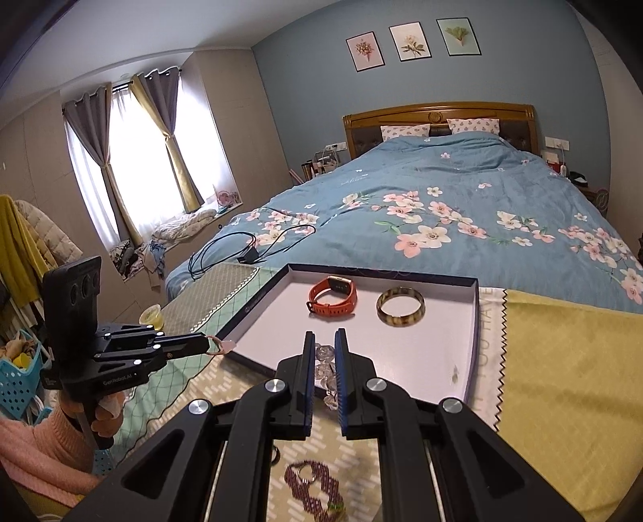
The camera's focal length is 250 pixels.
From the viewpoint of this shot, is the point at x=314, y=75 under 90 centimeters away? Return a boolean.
false

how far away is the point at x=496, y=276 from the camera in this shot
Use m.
In this image, the depth of the point at x=496, y=276 is roughly 0.391 meters.

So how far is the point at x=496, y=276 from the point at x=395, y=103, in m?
The Euclidean distance from the point at x=496, y=276 to the point at x=395, y=103 measures 2.142 meters.

